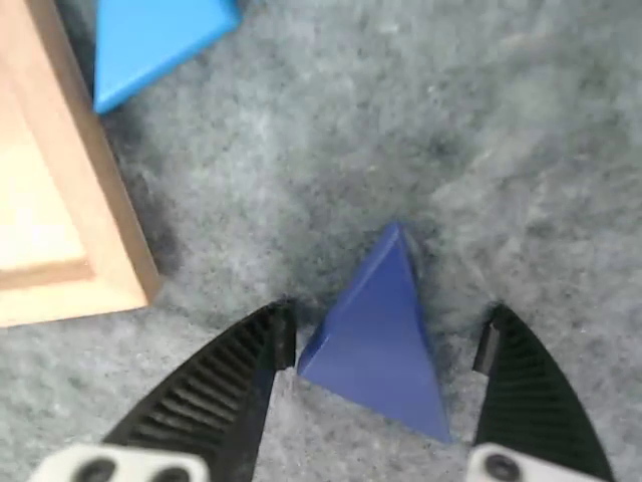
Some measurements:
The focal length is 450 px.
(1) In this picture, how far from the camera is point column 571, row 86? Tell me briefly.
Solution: The depth of point column 571, row 86 is 9.6 centimetres.
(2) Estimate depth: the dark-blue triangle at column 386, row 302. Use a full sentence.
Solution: The camera is separated from the dark-blue triangle at column 386, row 302 by 11.4 centimetres.
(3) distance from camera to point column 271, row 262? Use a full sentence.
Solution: The camera is separated from point column 271, row 262 by 11.5 centimetres.
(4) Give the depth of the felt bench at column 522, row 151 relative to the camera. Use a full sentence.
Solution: The felt bench at column 522, row 151 has a depth from the camera of 10.2 centimetres.
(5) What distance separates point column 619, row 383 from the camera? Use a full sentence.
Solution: In camera coordinates, point column 619, row 383 has a depth of 12.8 centimetres.
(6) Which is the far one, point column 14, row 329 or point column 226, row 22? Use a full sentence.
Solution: Between point column 14, row 329 and point column 226, row 22, the more distant from the lens is point column 14, row 329.
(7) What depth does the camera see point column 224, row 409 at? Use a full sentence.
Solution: The z-distance from the camera to point column 224, row 409 is 8.8 centimetres.
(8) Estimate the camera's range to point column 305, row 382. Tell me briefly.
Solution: The camera depth at point column 305, row 382 is 13.2 centimetres.
